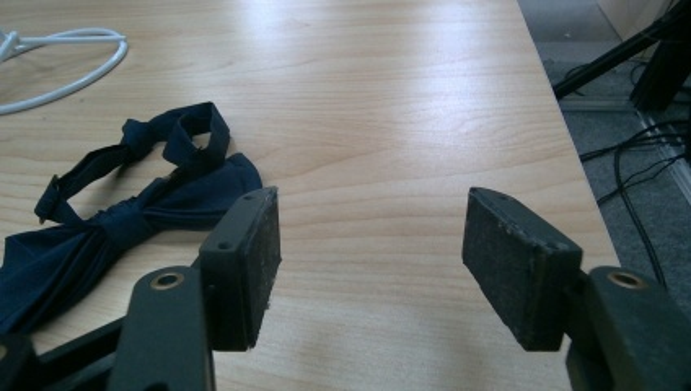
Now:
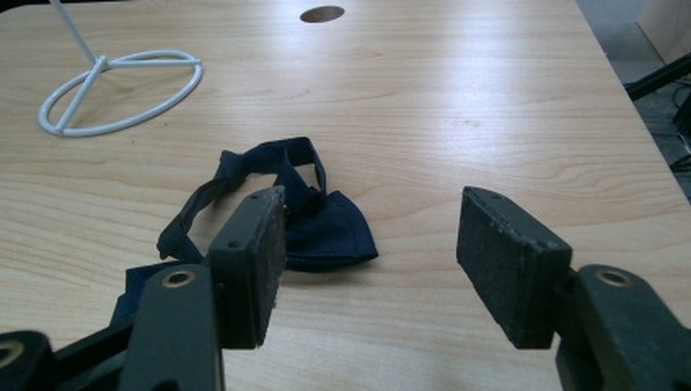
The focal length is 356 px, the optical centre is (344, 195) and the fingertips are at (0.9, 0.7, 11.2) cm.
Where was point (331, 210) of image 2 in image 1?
[225, 170]
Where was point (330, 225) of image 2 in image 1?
[219, 183]
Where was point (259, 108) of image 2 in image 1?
[180, 80]
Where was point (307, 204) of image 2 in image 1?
[198, 164]
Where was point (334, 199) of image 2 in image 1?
[233, 160]
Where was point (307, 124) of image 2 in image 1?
[226, 93]
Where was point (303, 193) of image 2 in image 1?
[189, 152]
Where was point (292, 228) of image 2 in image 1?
[181, 187]
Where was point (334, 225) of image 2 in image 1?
[225, 183]
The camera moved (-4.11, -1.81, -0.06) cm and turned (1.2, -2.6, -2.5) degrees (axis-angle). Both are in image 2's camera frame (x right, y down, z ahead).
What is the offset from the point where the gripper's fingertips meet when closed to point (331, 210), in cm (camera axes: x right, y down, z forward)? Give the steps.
Same point in image 1: (225, 170)
Lens distortion: small
Corrected for the turn = (225, 170) rotated by (-1.2, 2.6, 2.5) degrees = (244, 173)
Parallax in x = 244 − 331 = -87 px
Pixels from centre = 244 − 344 = -100 px
Depth = (focal length × move right − pixels from centre × move ahead) / parallax = (356 × (-4.11) − (-100) × (-0.06)) / (-87) = (-1463.16 − 6) / (-87) = -1469.16 / (-87) = 16.9 cm
Right of the camera = (x − centre x) × depth / focal length = (331 − 344) × 16.9 / 356 = -0.6 cm
Down from the camera = (y − centre y) × depth / focal length = (210 − 195) × 16.9 / 356 = 0.7 cm
Offset = (right, down, depth) − fingertips = (-0.6, 0.7, 16.9) − (0.9, 0.7, 11.2) = (-1.5, 0.0, 5.7) cm
Between the fingers? no
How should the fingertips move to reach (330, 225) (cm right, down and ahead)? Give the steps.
Same point in image 1: (219, 183)
Lens distortion: small
Corrected for the turn = (219, 183) rotated by (-1.2, 2.6, 2.5) degrees = (237, 186)
Parallax in x = 237 − 330 = -93 px
Pixels from centre = 237 − 344 = -107 px
Depth = (focal length × move right − pixels from centre × move ahead) / parallax = (356 × (-4.11) − (-107) × (-0.06)) / (-93) = (-1463.16 − 6.42) / (-93) = -1469.58 / (-93) = 15.8 cm
Right of the camera = (x − centre x) × depth / focal length = (330 − 344) × 15.8 / 356 = -0.6 cm
Down from the camera = (y − centre y) × depth / focal length = (225 − 195) × 15.8 / 356 = 1.3 cm
Offset = (right, down, depth) − fingertips = (-0.6, 1.3, 15.8) − (0.9, 0.7, 11.2) = (-1.5, 0.6, 4.6) cm
Between the fingers? no
